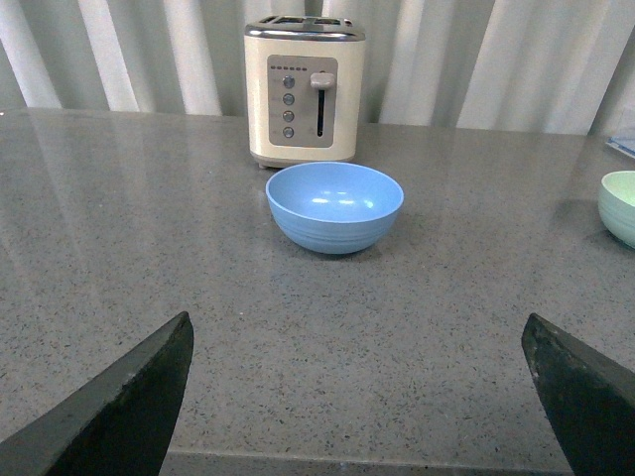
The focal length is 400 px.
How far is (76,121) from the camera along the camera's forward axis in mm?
757

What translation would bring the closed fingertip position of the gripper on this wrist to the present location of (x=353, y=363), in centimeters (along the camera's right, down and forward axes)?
(1.7, 6.2, 17.6)

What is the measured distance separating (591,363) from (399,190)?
32.4 cm

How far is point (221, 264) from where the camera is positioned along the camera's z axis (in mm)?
374

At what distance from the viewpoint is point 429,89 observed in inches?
30.27

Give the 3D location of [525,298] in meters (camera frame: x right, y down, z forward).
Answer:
(0.182, 0.048, 0.345)

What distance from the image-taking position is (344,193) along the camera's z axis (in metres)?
0.454

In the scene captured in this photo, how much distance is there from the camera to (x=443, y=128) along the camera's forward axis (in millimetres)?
810

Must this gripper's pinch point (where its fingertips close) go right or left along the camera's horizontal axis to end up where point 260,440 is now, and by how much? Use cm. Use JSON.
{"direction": "left", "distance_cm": 4.2}

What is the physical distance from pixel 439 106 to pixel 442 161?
21.5 centimetres

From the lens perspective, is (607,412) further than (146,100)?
No

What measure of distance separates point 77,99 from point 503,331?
899mm

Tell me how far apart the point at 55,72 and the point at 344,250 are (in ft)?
2.529

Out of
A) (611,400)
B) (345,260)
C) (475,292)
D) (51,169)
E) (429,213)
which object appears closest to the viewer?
(611,400)

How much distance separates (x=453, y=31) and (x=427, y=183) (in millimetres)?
352

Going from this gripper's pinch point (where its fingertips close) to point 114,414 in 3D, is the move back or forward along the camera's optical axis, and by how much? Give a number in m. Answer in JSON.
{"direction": "back", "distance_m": 0.035}

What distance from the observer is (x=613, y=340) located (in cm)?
30.5

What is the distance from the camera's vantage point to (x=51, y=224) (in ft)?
1.393

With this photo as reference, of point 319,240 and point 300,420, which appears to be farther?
point 319,240

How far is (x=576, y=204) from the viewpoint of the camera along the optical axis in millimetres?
515

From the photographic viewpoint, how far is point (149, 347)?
82 mm

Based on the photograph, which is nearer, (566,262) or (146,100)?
(566,262)

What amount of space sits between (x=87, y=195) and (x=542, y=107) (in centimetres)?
82.7

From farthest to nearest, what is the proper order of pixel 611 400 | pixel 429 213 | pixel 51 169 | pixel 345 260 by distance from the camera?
pixel 51 169 > pixel 429 213 > pixel 345 260 > pixel 611 400

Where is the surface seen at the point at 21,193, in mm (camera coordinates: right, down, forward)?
(-369, -62, 488)

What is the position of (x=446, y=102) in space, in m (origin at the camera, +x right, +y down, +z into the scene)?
(0.262, -0.285, 0.795)

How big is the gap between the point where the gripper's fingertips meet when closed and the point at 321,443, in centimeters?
15.7
